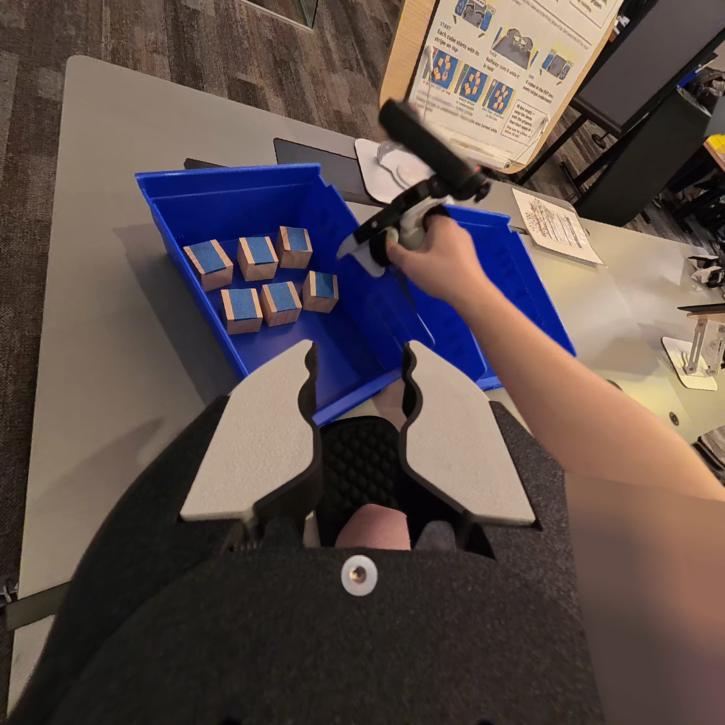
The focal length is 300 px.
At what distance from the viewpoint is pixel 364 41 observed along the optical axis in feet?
7.839

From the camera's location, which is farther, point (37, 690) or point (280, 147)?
point (280, 147)

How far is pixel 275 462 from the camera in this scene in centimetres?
7.2

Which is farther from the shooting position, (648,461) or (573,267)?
(573,267)

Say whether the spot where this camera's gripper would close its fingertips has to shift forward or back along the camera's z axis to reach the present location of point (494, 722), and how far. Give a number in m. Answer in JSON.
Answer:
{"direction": "back", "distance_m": 0.108}

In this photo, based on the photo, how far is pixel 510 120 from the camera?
0.503 meters

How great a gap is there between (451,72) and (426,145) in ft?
0.808

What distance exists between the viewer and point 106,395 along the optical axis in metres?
0.299

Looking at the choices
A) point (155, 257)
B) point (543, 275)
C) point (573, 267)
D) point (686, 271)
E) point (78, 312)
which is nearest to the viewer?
point (78, 312)

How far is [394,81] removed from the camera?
41.2cm

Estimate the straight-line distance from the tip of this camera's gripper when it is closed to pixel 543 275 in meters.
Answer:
0.769

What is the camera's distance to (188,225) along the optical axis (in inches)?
14.15

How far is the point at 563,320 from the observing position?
700 mm

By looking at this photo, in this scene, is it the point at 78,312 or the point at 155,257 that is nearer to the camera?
the point at 78,312

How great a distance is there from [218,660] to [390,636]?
0.91 inches

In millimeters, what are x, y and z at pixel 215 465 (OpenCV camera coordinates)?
(-35, 24, 71)

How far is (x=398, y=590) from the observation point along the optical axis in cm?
4.8

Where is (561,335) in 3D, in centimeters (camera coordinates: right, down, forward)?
(32.8, -4.4, 50.1)

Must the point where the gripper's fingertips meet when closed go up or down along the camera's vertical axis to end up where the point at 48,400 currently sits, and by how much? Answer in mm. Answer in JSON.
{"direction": "down", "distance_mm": 43}

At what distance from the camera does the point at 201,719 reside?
0.036 meters

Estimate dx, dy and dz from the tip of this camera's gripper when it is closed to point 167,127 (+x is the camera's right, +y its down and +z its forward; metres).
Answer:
(-0.283, -0.334, 0.299)

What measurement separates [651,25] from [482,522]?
1.283 m

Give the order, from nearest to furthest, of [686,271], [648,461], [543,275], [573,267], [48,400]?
1. [648,461]
2. [48,400]
3. [543,275]
4. [573,267]
5. [686,271]

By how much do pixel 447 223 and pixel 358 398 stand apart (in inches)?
8.38

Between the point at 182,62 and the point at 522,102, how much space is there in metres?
1.888

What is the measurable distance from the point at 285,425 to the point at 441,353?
40.2 cm

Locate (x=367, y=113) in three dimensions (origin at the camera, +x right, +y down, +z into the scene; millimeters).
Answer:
(31, -1653, 2019)
